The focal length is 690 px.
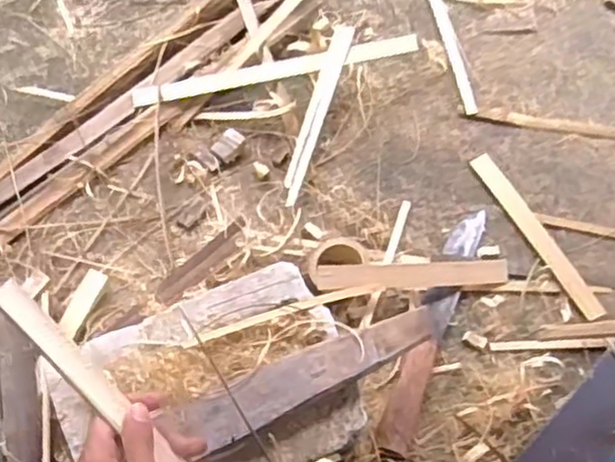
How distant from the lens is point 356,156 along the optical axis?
0.883 metres

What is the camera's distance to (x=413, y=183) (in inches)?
34.38

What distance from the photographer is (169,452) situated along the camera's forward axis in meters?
0.474

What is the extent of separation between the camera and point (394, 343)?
2.184ft

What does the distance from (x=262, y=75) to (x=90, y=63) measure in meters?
0.226

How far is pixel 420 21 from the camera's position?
97.1 cm

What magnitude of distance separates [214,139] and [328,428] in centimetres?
39.6

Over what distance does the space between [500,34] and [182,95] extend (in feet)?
1.345

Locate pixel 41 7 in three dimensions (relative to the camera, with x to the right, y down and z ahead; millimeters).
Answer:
(-356, -292, 923)

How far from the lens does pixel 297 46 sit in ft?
3.074

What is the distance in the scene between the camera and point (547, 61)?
967 mm

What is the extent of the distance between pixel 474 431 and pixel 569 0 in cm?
57.7

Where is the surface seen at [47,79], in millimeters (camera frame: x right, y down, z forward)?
(-337, -193, 883)

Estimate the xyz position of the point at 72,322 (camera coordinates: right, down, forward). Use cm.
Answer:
(-26.5, 10.2, 73.8)

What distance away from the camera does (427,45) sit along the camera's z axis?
955 millimetres

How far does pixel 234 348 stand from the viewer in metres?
0.665
